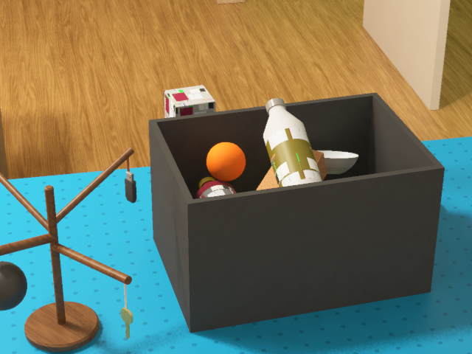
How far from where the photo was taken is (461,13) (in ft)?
15.492

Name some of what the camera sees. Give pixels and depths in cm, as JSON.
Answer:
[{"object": "key", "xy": [127, 320], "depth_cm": 143.5}]

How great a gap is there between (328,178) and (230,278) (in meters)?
0.346

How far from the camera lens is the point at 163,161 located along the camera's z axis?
1.613 metres

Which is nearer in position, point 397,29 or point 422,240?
point 422,240

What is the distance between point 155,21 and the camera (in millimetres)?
4633

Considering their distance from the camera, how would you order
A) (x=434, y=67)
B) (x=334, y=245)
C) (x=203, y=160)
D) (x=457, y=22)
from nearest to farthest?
(x=334, y=245), (x=203, y=160), (x=434, y=67), (x=457, y=22)

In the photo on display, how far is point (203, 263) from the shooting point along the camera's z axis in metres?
1.531

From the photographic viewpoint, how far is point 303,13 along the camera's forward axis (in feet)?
15.466

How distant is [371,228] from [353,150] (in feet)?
0.851

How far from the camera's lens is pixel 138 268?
68.05 inches

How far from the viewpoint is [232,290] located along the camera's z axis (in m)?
1.569

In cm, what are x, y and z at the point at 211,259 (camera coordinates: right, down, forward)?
(-3.5, 11.6, 153.1)

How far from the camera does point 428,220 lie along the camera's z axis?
1605mm

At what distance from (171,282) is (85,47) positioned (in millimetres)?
2829

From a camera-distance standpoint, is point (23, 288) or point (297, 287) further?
point (297, 287)

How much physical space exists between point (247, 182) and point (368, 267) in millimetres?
276

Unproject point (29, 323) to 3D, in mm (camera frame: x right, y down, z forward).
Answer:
(-299, 213, 1581)
